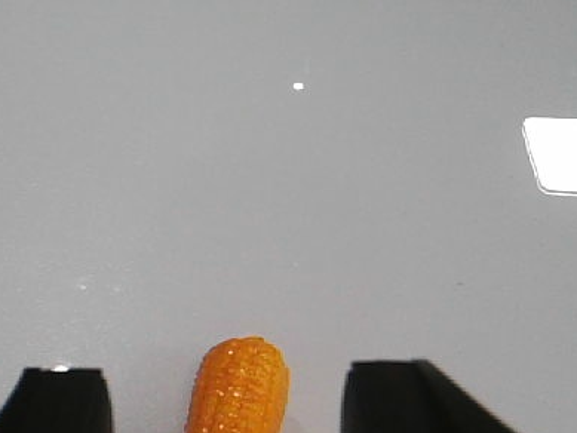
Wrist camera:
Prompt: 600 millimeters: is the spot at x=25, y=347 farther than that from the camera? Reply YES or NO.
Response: NO

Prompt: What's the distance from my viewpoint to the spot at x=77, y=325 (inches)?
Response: 16 inches

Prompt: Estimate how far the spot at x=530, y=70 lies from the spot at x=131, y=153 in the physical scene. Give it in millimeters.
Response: 316 millimeters

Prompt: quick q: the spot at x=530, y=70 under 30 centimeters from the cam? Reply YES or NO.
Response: NO

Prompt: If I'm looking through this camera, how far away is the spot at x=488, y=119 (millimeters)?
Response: 547 millimeters

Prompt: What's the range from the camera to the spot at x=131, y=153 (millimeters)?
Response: 498 millimeters

